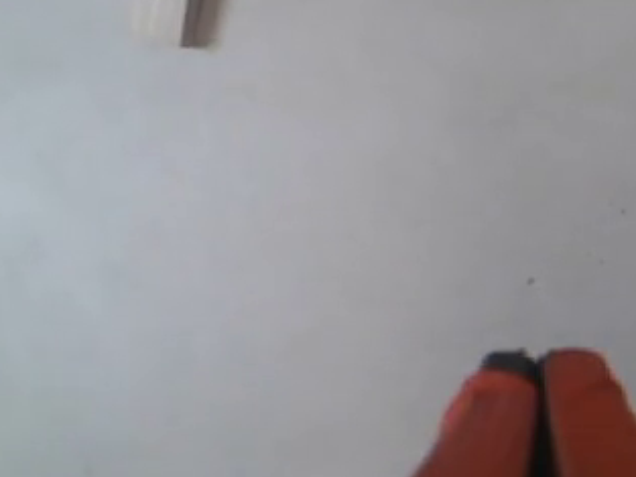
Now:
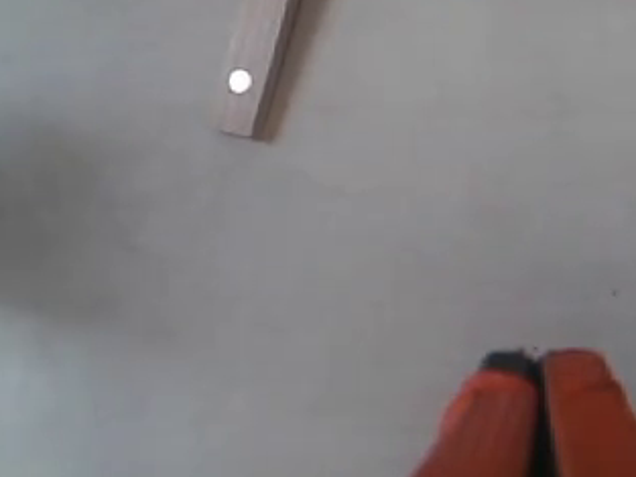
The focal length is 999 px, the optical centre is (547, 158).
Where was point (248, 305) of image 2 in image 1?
[199, 242]
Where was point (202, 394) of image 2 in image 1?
[158, 345]
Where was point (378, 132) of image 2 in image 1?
[330, 31]
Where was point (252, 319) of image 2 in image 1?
[206, 258]
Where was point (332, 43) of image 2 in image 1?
out of view
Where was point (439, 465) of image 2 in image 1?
on the gripper
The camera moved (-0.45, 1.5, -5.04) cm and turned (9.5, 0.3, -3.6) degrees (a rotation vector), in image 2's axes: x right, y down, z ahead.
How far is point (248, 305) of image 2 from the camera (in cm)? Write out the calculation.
Same point in image 1: (199, 242)
Lens distortion: small
Without the rotation = (199, 242) rotated by (-9.5, -0.3, 3.6) degrees = (174, 390)
Parallax in y = 390 - 305 = 85 px
Pixels from centre = 390 - 158 = 232 px
Depth = (focal length * move down - pixels from centre * move ahead) / parallax = (999 * 1.5 - 232 * (-5.04)) / 85 = (1498.5 - (-1169.28)) / 85 = 2667.78 / 85 = 31.4 cm
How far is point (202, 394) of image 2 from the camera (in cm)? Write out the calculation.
Same point in image 1: (158, 345)
Lens distortion: small
Without the rotation = (158, 345) rotated by (-9.5, -0.3, 3.6) degrees = (118, 497)
Parallax in y = 497 - 394 = 103 px
Pixels from centre = 497 - 158 = 339 px
Depth = (focal length * move down - pixels from centre * move ahead) / parallax = (999 * 1.5 - 339 * (-5.04)) / 103 = (1498.5 - (-1708.56)) / 103 = 3207.06 / 103 = 31.1 cm
